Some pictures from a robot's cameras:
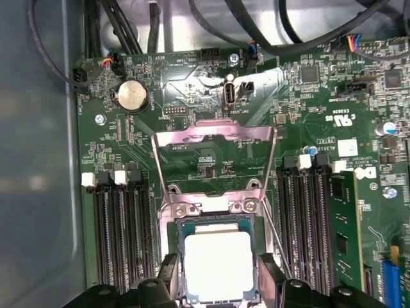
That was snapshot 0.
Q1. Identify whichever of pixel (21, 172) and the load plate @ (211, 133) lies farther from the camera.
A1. The load plate @ (211, 133)

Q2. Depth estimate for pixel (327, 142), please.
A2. About 0.175 m

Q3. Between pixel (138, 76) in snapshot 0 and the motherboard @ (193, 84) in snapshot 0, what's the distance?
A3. About 0.039 m

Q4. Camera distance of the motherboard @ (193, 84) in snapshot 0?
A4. About 0.177 m

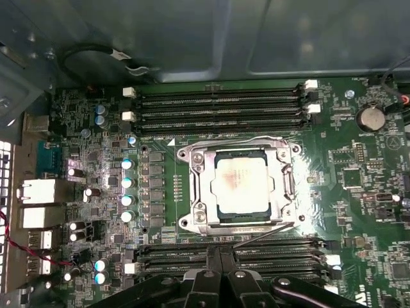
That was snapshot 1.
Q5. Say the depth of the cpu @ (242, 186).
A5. About 0.202 m

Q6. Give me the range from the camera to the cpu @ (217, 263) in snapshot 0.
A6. About 0.164 m

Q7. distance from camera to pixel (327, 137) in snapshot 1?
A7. About 0.216 m

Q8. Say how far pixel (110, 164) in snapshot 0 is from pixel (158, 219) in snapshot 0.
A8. About 0.050 m

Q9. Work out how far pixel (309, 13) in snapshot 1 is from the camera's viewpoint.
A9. About 0.146 m

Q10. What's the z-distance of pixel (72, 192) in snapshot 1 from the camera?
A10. About 0.207 m

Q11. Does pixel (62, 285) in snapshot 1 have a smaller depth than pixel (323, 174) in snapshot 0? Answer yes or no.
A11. No

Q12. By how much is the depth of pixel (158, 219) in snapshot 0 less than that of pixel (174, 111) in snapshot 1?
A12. 0.046 m

